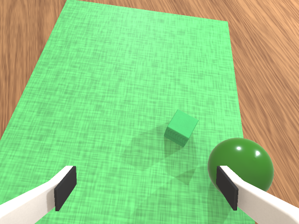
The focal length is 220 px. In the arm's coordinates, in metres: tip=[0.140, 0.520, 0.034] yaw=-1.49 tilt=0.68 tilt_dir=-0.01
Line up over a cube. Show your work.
Cube: pixel (180, 128)
Going straight down, the gripper lands at: (139, 198)
Offset right in the picture ≈ 0.047 m
Offset up in the picture ≈ 0.075 m
Picture right, in the arm's axes = (cos(yaw), sin(yaw)) = (cos(-1.49), sin(-1.49)) = (0.081, -0.997)
Picture up, in the arm's axes = (-sin(yaw), cos(yaw)) = (0.997, 0.081)
Move = offset right · picture right + offset up · picture up = 0.047 · (0.081, -0.997) + 0.075 · (0.997, 0.081) = (0.079, -0.041) m
Goal = tip + move = (0.140, 0.520) + (0.079, -0.041) = (0.219, 0.479) m
Length of the move = √(0.079² + (-0.041)²) = 0.089 m
Lined up before moving (within 0.02 m)? 0.089 ≥ 0.02, so no
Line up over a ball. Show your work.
Ball: pixel (242, 162)
Going straight down, the gripper lands at: (139, 198)
Offset right in the picture ≈ 0.096 m
Offset up in the picture ≈ 0.024 m
Picture right, in the arm's axes = (cos(yaw), sin(yaw)) = (cos(-1.49), sin(-1.49)) = (0.081, -0.997)
Picture up, in the arm's axes = (-sin(yaw), cos(yaw)) = (0.997, 0.081)
Move = offset right · picture right + offset up · picture up = 0.096 · (0.081, -0.997) + 0.024 · (0.997, 0.081) = (0.032, -0.094) m
Goal = tip + move = (0.140, 0.520) + (0.032, -0.094) = (0.172, 0.426) m
Length of the move = √(0.032² + (-0.094)²) = 0.099 m
Lined up before moving (within 0.02 m)? 0.099 ≥ 0.02, so no
